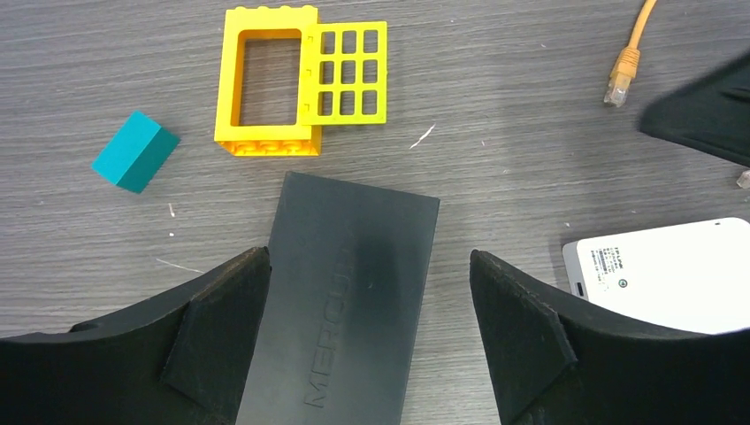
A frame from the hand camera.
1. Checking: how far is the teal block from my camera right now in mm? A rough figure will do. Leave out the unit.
254
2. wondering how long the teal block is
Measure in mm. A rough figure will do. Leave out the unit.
49
